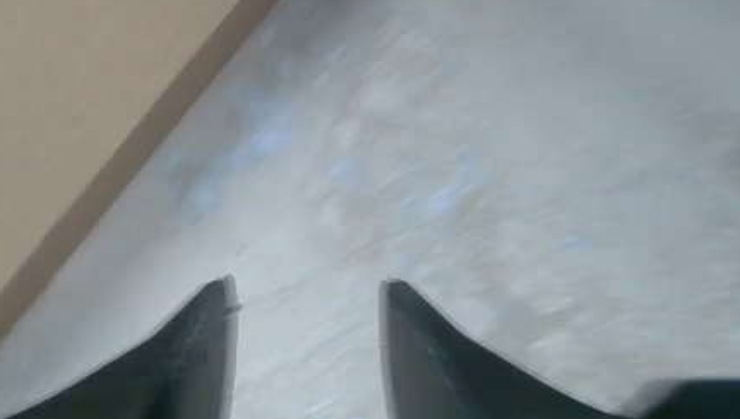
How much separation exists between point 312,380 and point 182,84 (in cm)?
12.6

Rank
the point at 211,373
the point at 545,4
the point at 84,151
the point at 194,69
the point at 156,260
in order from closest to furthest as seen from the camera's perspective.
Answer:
the point at 211,373
the point at 84,151
the point at 194,69
the point at 156,260
the point at 545,4

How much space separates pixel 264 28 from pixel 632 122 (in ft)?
0.52

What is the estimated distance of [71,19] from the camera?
219 millimetres

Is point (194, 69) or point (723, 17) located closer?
point (194, 69)

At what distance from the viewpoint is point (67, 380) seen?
0.918 ft

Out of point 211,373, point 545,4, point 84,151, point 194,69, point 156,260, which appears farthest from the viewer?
point 545,4

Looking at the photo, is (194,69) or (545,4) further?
(545,4)

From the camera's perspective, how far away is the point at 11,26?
216mm

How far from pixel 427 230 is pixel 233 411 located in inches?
4.04

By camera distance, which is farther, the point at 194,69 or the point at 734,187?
the point at 734,187

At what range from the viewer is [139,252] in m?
0.28

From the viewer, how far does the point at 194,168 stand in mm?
286

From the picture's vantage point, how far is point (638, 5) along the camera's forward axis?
0.32m

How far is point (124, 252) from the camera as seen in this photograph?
0.926ft

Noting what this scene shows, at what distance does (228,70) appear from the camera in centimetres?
28.8

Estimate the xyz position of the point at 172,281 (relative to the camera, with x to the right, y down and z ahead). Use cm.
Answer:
(-7.7, 2.7, 28.5)

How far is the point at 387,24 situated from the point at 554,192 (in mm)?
96

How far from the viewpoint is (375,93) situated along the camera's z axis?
29.7cm

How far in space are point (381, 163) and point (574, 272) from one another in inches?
3.57

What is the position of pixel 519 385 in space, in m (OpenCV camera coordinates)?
(0.017, 0.021, 0.092)

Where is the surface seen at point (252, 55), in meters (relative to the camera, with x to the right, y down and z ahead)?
(-0.047, -0.061, 0.289)

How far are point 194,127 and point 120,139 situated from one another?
0.213ft
